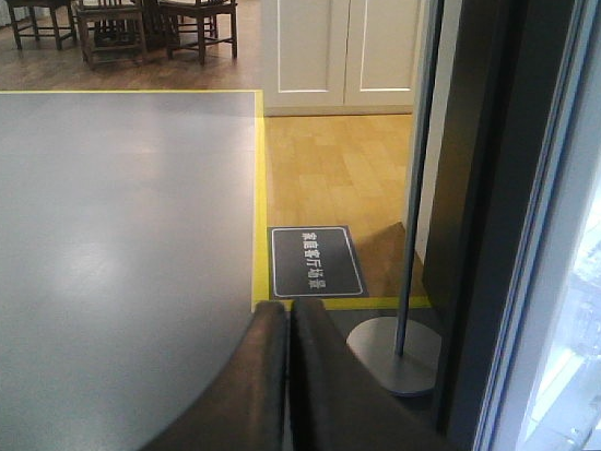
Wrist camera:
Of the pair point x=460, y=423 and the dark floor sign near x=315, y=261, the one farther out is the dark floor sign near x=315, y=261.
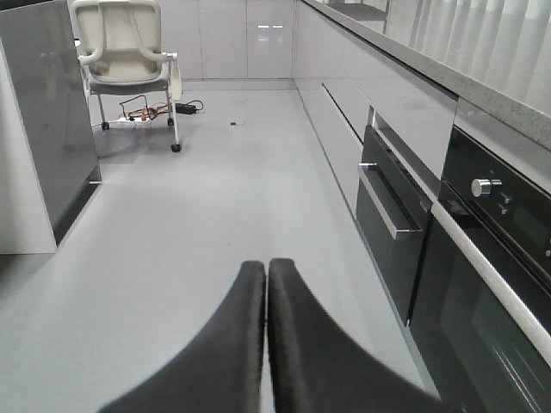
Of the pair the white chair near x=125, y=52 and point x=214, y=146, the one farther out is point x=214, y=146.
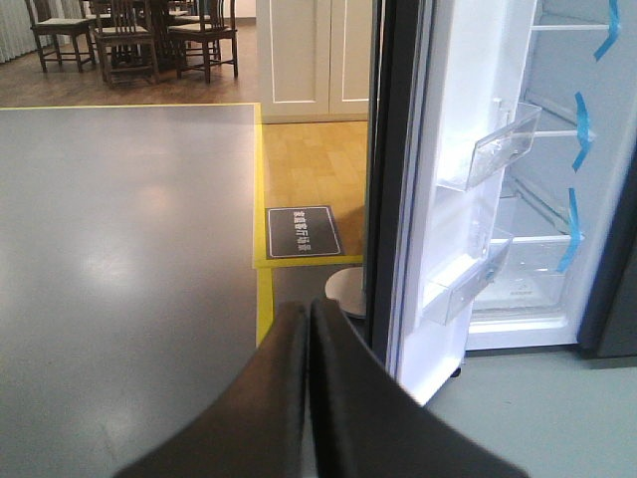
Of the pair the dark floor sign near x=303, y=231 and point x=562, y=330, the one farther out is the dark floor sign near x=303, y=231.
